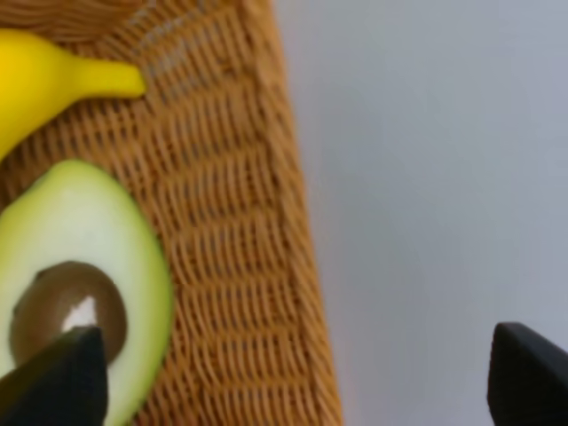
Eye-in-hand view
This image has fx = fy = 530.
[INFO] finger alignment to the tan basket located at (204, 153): 3.5 centimeters to the left and 1.7 centimeters up.
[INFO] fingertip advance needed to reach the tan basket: 10.5 centimeters.
